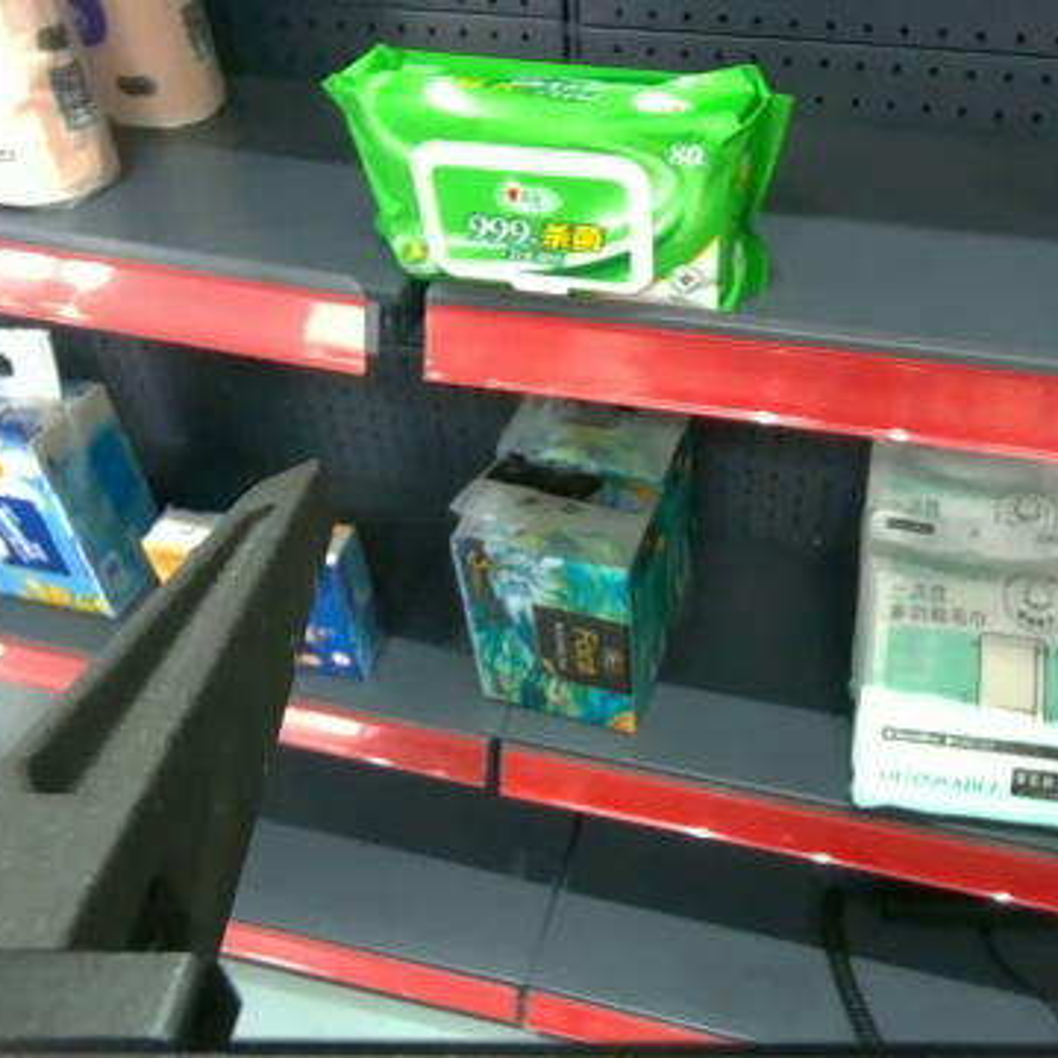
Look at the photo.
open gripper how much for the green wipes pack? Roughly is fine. ~105 millimetres
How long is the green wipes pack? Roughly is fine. ~190 millimetres
